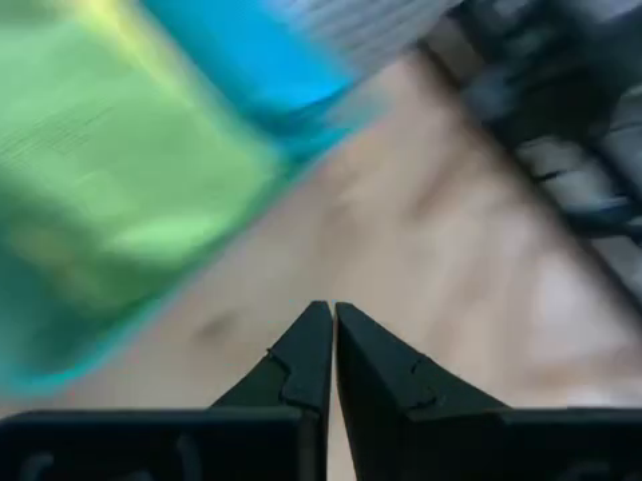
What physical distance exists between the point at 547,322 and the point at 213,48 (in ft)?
1.202

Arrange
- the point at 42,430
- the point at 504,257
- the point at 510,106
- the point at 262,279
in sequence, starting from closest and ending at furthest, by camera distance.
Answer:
the point at 42,430 → the point at 262,279 → the point at 504,257 → the point at 510,106

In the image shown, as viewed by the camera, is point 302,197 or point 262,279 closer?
point 262,279

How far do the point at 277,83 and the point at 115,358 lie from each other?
6.40 inches

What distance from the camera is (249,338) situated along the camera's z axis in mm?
209

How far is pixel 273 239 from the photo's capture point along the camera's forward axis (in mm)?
248

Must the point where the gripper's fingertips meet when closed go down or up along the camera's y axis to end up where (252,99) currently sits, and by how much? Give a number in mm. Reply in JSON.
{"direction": "up", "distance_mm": 97}

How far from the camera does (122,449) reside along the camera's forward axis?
0.112ft

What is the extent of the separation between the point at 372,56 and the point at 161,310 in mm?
313

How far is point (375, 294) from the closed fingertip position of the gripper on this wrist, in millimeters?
173

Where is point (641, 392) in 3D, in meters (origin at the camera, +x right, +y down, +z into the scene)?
(0.328, 0.156, 0.462)

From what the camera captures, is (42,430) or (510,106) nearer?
(42,430)

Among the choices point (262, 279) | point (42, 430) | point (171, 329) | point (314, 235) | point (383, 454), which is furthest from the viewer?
point (314, 235)

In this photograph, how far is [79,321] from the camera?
0.165 metres

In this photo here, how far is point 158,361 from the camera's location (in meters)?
0.177

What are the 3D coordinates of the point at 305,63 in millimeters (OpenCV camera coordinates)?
(-9, -103, 252)

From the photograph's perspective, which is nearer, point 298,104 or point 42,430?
point 42,430

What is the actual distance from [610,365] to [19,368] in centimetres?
50.5

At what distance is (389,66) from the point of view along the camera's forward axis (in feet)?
1.507

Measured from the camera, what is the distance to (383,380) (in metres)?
0.066

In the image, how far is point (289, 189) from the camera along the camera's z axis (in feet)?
0.903

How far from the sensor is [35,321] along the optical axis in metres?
0.155

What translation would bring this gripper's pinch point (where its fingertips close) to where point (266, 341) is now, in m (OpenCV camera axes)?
(-0.030, 0.030, 0.105)

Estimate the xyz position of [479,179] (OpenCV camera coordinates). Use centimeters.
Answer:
(16.5, -6.4, 46.4)

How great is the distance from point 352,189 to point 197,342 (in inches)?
6.68

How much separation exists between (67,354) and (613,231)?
0.618 metres

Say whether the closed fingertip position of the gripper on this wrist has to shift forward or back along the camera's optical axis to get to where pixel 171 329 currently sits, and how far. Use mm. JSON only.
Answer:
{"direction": "forward", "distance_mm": 77}
